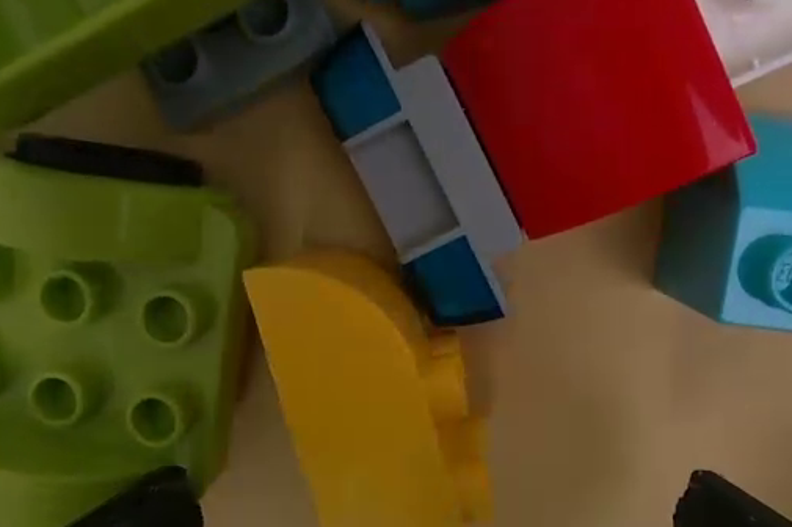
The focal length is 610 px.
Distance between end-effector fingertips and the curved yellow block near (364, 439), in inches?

About 0.8 in

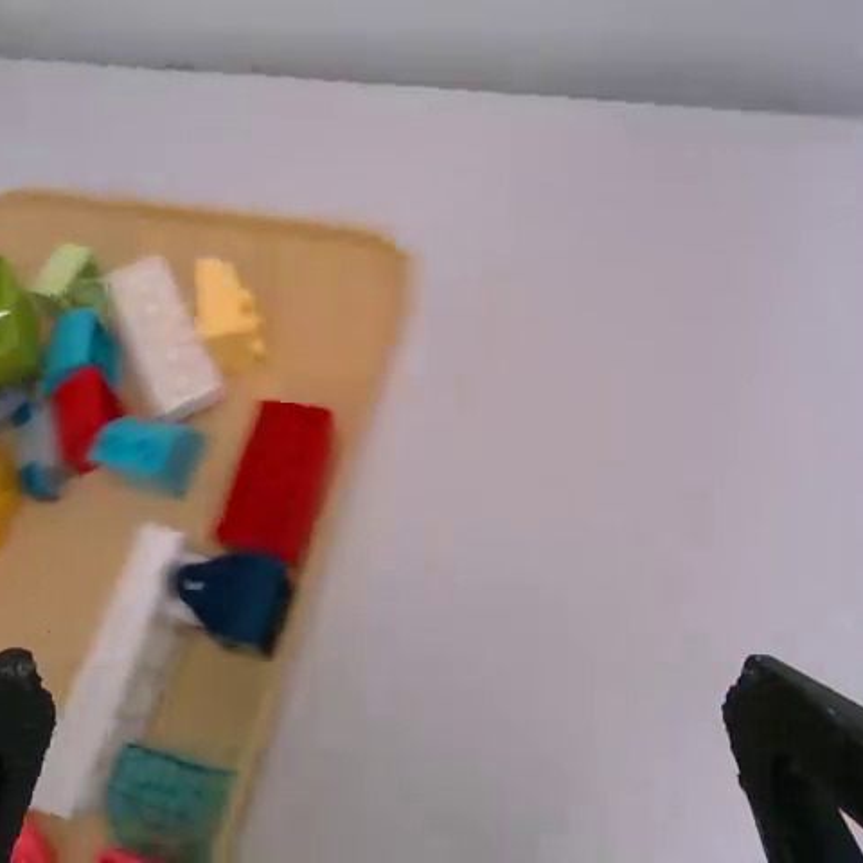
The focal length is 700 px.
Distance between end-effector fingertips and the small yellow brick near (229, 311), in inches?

About 9.7 in

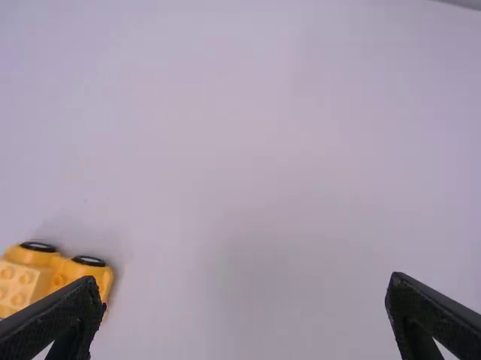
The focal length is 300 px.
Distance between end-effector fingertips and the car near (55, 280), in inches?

About 8.6 in

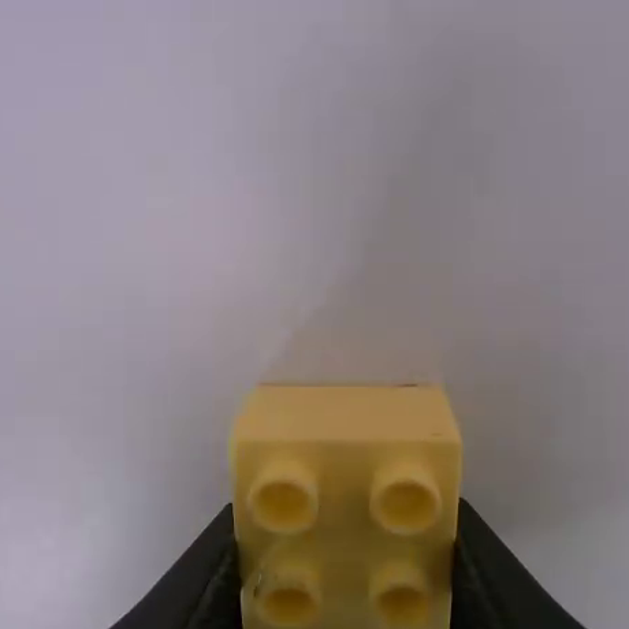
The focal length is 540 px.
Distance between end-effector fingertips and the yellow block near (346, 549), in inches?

About 0.7 in

